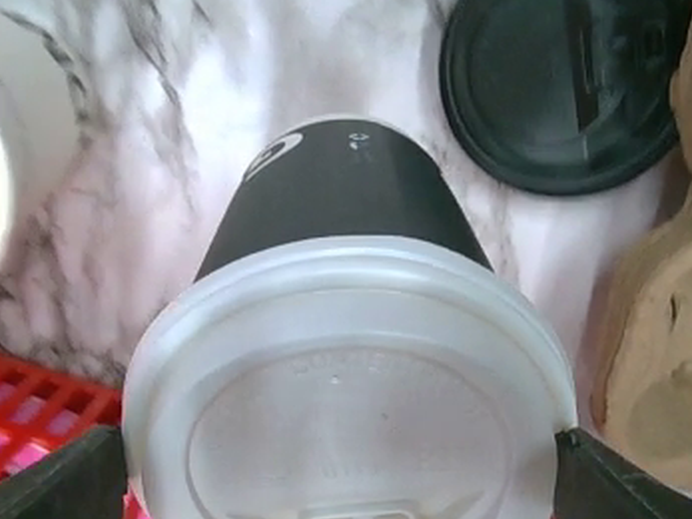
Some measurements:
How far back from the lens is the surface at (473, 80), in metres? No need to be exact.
about 0.29 m

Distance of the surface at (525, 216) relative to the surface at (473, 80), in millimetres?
about 59 mm

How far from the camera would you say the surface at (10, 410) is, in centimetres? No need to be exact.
about 29 cm

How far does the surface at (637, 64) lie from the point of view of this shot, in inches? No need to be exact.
about 11 in

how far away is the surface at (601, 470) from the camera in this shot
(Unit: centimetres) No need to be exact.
about 12 cm

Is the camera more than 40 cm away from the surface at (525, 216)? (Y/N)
N

